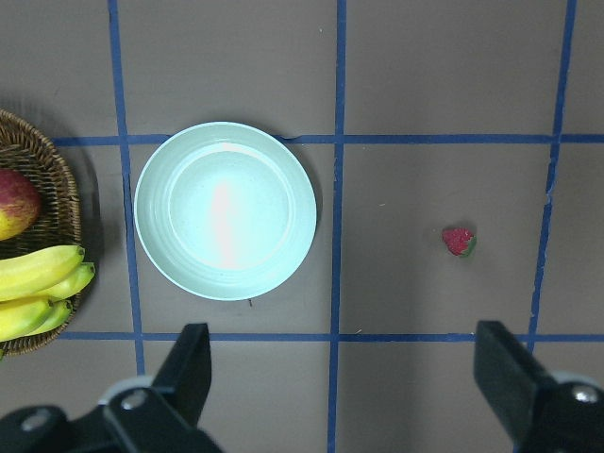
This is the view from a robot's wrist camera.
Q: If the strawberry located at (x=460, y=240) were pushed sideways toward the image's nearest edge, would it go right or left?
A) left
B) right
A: B
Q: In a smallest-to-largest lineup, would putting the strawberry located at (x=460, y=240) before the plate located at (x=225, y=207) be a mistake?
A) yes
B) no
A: B
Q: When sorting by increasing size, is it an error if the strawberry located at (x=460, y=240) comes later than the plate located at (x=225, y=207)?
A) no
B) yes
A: B
